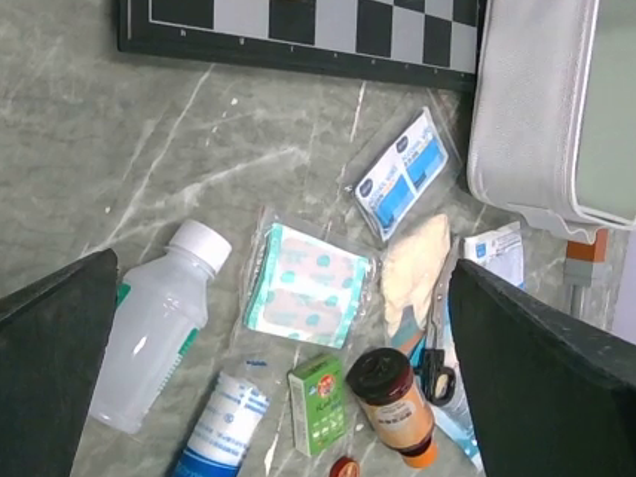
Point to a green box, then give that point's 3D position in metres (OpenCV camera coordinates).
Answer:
(317, 401), at (-0.001, 0.106, 0.387)

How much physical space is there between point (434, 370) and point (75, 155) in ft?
1.119

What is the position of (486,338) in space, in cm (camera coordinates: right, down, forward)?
(3.3, 2.0, 11.8)

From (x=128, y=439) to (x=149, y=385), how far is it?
66mm

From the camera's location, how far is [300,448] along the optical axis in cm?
39.8

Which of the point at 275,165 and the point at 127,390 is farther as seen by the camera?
the point at 275,165

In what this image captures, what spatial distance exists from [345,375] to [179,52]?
25.5 centimetres

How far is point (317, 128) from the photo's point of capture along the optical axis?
375 mm

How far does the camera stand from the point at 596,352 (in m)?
0.087

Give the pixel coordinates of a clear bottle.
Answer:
(159,318)

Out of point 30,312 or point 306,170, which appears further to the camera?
point 306,170

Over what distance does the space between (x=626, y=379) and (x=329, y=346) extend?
0.337 metres

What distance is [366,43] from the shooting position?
367mm

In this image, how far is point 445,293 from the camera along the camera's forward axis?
19.63 inches

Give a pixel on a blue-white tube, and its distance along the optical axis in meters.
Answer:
[210,452], 0.321 meters

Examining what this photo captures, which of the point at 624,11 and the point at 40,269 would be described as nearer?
the point at 40,269

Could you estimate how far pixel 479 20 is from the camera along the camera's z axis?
17.95 inches

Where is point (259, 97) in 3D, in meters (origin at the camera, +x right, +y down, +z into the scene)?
(-0.035, -0.084, 0.339)

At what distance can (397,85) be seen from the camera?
1.398 feet

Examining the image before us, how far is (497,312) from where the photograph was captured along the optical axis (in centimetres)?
11.1
